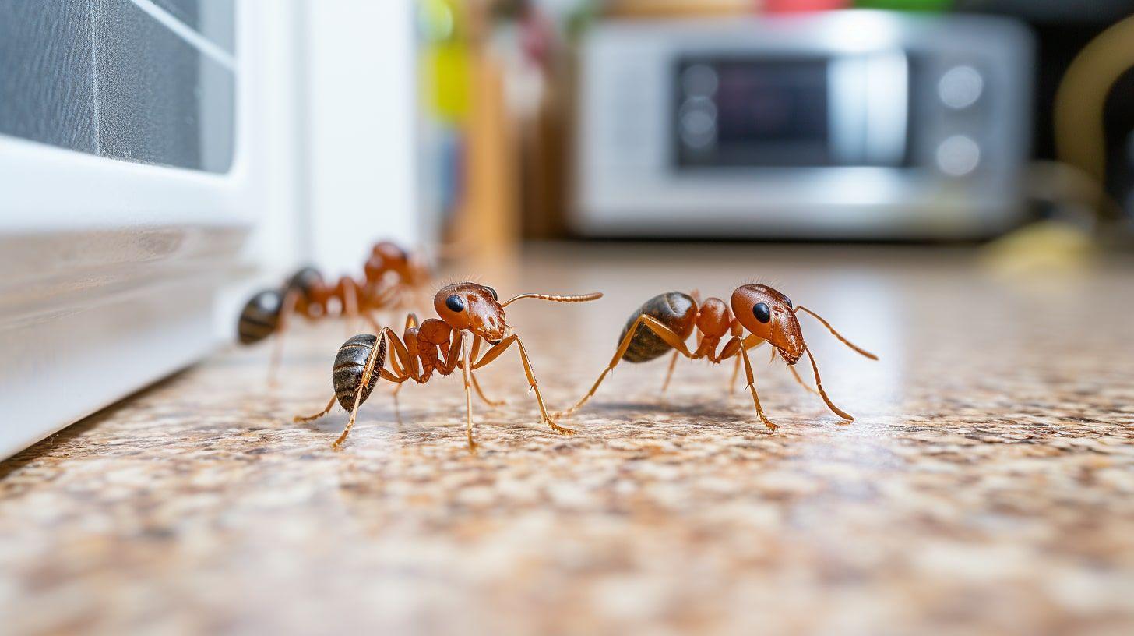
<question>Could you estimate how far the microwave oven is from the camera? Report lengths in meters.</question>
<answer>1.35 metres</answer>
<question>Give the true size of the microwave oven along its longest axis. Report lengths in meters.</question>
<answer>0.47 metres</answer>
